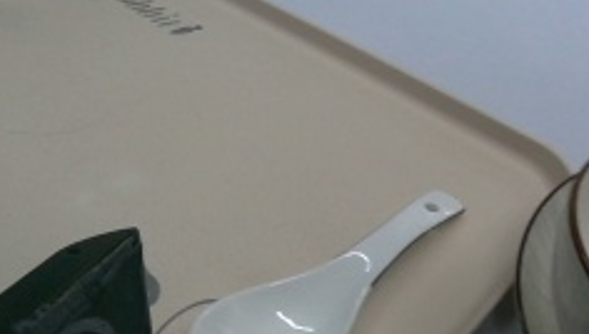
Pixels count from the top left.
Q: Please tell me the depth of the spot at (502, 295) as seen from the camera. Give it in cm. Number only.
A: 20.1
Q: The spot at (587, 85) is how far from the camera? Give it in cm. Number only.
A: 31.9
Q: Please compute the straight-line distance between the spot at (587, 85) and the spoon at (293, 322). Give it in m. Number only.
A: 0.246
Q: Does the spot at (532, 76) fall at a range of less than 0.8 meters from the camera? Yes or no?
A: yes
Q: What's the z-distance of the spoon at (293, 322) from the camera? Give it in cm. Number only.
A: 18.9
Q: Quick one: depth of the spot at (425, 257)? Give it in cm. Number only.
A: 22.0
